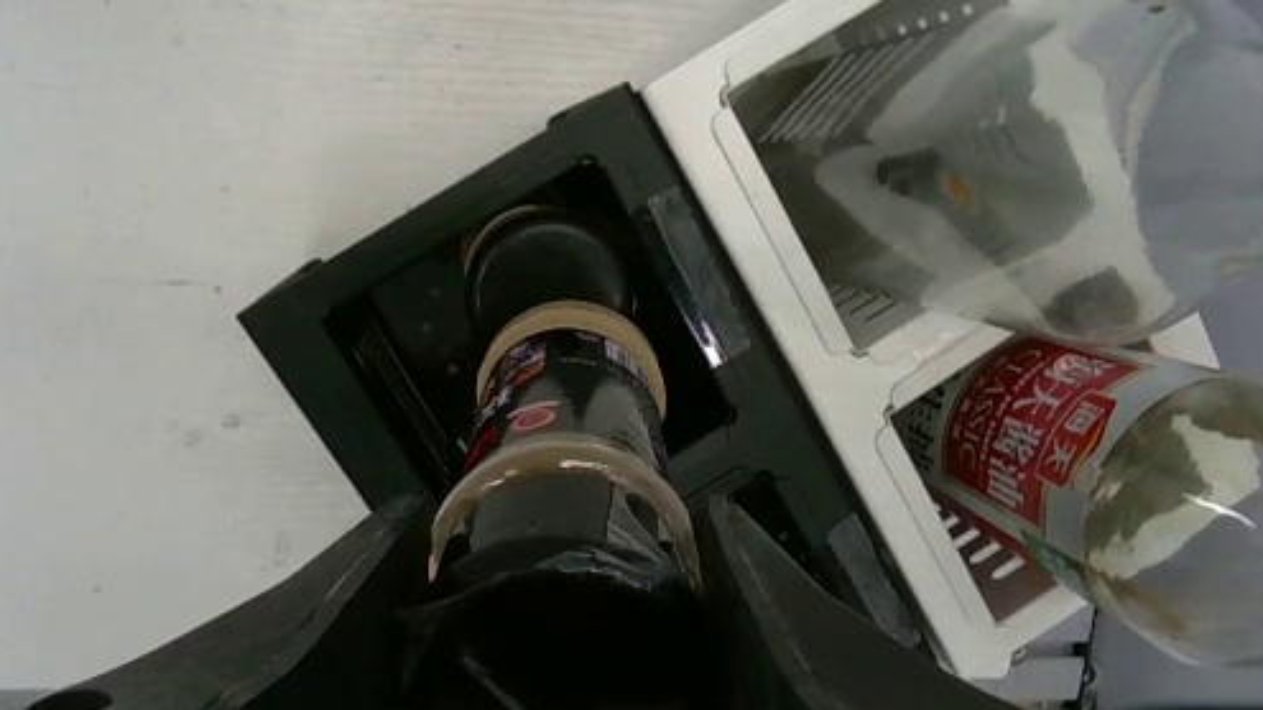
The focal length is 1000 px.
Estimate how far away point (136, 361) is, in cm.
35.1
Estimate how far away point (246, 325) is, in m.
0.231
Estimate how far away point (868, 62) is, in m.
0.250
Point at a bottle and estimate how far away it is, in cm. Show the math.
Location: (1215, 504)
Edge pixels: (1141, 633), (1205, 370)
Span in pixels = sqrt((1205 - 1141)^2 + (633 - 370)^2) = 271 px
Real span: about 6.0 cm
Depth = focal length * real span / span in pixels = 1000 * 6.0 / 271 = 22.1 cm
